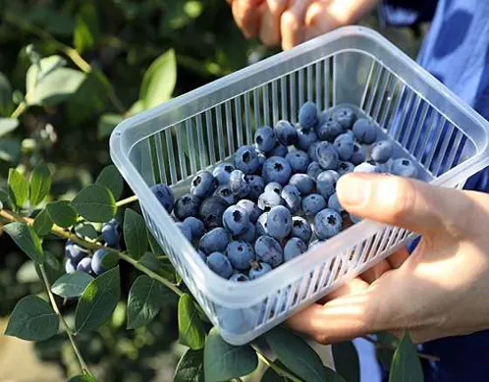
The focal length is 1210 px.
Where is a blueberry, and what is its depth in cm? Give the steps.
Position in the image: (279, 222)
Opposite edges: (278, 240), (280, 205)
Apparent span = sqrt((280 - 278)**2 + (240 - 205)**2) = 35 px
Real span ~ 1.7 cm
Depth = focal length * real span / apparent span = 1210 * 1.7 / 35 = 58.8 cm
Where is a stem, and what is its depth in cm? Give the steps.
Position in the image: (64, 323)
Opposite edges: (39, 265), (89, 374)
Apparent span = sqrt((89 - 39)**2 + (374 - 265)**2) = 120 px
Real span ~ 5.5 cm
Depth = focal length * real span / apparent span = 1210 * 5.5 / 120 = 55.5 cm
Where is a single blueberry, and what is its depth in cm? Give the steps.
Position in the image: (268, 250)
Opposite edges: (257, 239), (279, 264)
Apparent span = sqrt((279 - 257)**2 + (264 - 239)**2) = 33 px
Real span ~ 1.6 cm
Depth = focal length * real span / apparent span = 1210 * 1.6 / 33 = 58.7 cm
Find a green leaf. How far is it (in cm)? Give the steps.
Position in the image: (97, 301)
Opposite edges: (79, 332), (118, 267)
Apparent span = sqrt((118 - 79)**2 + (332 - 267)**2) = 76 px
Real span ~ 3.5 cm
Depth = focal length * real span / apparent span = 1210 * 3.5 / 76 = 55.7 cm
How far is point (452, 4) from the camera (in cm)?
66.3
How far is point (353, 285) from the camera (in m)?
0.589
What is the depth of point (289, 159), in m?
0.644
